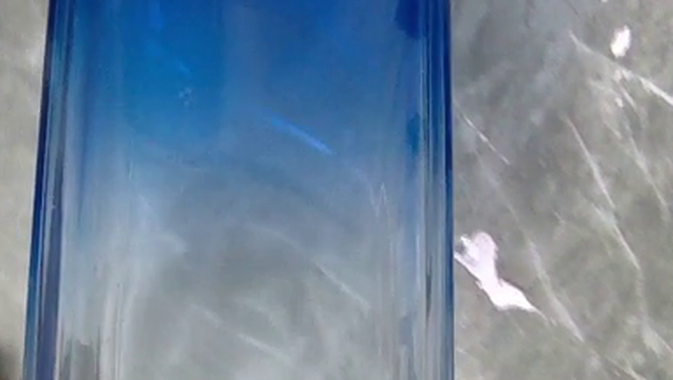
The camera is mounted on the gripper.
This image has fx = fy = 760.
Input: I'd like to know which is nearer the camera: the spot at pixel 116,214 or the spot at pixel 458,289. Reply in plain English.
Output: From the camera's viewpoint, the closer of the spot at pixel 116,214 and the spot at pixel 458,289 is the spot at pixel 116,214.
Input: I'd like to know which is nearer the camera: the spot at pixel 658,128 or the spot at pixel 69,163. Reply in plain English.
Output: From the camera's viewpoint, the closer of the spot at pixel 658,128 and the spot at pixel 69,163 is the spot at pixel 69,163.
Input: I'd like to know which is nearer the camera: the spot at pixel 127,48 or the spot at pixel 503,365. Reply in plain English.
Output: From the camera's viewpoint, the closer of the spot at pixel 127,48 and the spot at pixel 503,365 is the spot at pixel 127,48.
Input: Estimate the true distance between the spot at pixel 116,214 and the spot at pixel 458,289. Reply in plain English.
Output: The 3D distance between the spot at pixel 116,214 and the spot at pixel 458,289 comes to 17.4 centimetres.
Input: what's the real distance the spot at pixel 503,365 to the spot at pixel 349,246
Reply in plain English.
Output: The distance from the spot at pixel 503,365 to the spot at pixel 349,246 is 17.3 centimetres.
